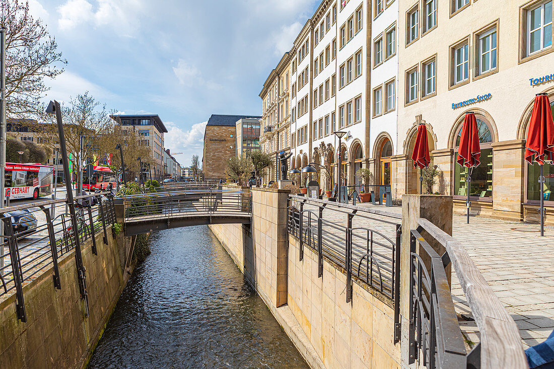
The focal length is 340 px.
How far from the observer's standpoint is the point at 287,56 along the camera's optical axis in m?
44.8

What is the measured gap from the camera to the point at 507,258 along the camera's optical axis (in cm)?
625

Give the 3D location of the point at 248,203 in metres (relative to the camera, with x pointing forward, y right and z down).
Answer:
(14.43, -1.21, 0.79)

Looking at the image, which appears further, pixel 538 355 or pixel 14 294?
pixel 14 294

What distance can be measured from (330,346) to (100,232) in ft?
25.1

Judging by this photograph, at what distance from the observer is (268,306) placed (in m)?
11.0

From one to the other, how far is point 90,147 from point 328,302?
72.2ft

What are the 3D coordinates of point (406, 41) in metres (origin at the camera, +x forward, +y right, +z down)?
(19.05, 7.25, -8.02)

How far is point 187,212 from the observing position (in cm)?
1537

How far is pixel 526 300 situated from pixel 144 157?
51531mm

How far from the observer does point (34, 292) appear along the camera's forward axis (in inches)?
210

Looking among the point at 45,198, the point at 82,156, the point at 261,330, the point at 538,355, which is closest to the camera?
the point at 538,355

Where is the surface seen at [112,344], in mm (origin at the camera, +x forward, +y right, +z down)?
(8711, -4218, 4108)

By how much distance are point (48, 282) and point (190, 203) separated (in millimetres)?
8586

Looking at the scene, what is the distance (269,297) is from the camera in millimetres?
10914

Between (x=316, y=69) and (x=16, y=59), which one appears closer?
(x=16, y=59)

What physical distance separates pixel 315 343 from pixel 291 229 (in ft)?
10.2

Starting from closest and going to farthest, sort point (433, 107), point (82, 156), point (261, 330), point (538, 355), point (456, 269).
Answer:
point (538, 355) < point (456, 269) < point (261, 330) < point (433, 107) < point (82, 156)

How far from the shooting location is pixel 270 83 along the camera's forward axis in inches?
2185

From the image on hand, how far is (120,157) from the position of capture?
3866 centimetres

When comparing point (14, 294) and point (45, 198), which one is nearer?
point (14, 294)

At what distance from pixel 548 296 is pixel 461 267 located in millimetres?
4153

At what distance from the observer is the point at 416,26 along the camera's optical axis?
59.9 feet
